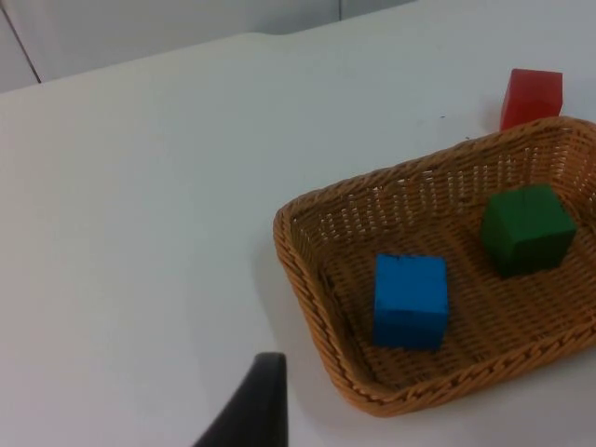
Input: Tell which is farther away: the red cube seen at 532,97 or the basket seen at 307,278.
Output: the red cube
